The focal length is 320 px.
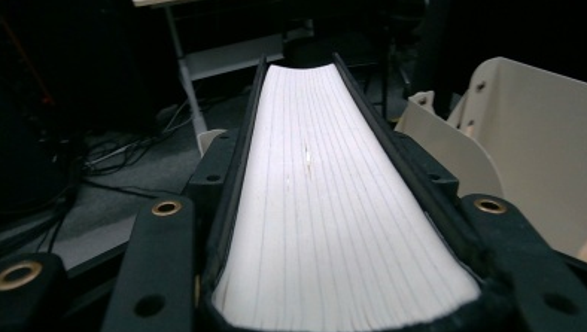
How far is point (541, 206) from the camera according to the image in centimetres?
25.8

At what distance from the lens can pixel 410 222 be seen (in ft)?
0.23

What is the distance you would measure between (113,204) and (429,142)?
4.617ft

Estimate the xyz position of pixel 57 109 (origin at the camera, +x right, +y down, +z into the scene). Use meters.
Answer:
(-1.157, -0.277, 1.543)

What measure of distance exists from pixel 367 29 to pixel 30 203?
168.1 centimetres

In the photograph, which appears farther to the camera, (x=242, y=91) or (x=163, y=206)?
(x=242, y=91)

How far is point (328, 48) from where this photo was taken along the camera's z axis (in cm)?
150.1

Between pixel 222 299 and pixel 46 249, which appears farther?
pixel 46 249

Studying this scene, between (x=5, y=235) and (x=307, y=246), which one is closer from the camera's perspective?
(x=307, y=246)

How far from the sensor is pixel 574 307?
49 millimetres

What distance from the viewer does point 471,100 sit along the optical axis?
0.880ft

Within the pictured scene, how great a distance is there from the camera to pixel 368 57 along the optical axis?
1370mm

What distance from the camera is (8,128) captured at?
1.08 m

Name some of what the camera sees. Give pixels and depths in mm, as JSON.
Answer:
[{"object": "cream rack divider", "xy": [540, 140], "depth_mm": 244}]

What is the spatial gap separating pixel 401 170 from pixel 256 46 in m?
1.83

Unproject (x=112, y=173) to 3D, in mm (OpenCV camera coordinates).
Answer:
(-868, 36, 1525)

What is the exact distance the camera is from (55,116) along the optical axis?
1532 mm

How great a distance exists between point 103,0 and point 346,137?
1428mm
